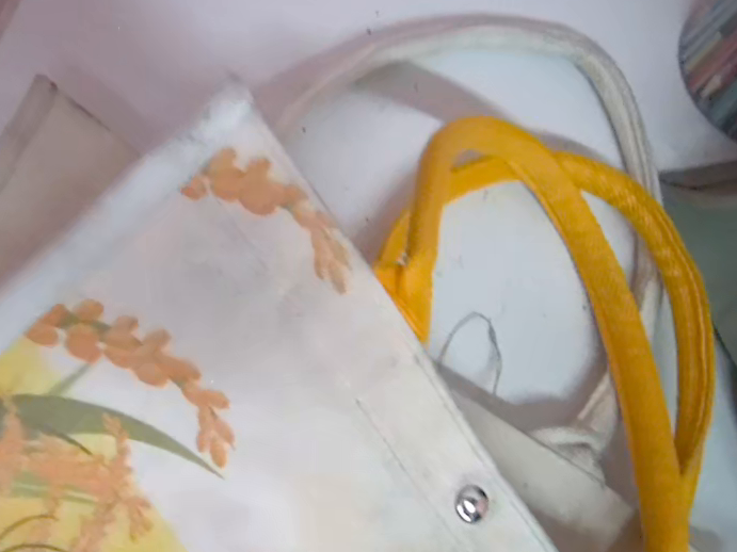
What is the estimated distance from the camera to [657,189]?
401 millimetres

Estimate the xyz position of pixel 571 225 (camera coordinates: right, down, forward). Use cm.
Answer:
(8.9, -2.0, 37.7)

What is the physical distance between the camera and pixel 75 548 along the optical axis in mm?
195

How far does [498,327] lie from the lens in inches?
14.13

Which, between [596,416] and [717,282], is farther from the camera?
[717,282]

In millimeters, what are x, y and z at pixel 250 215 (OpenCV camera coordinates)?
(-39, -18, 227)

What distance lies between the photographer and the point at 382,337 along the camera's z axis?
0.773 ft

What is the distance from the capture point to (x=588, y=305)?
1.237 feet

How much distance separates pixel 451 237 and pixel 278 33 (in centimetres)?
12.7

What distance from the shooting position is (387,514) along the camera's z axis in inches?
9.21

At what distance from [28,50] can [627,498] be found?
0.34 meters

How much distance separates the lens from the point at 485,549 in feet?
0.80

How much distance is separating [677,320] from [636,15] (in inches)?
6.33

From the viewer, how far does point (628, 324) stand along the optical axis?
1.192ft

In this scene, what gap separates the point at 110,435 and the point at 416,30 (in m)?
0.26

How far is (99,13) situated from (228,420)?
226mm

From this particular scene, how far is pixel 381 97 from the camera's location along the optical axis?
1.228 feet

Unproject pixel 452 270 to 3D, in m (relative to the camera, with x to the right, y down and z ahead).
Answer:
(0.035, -0.001, 0.360)

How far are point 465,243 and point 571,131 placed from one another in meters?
0.08
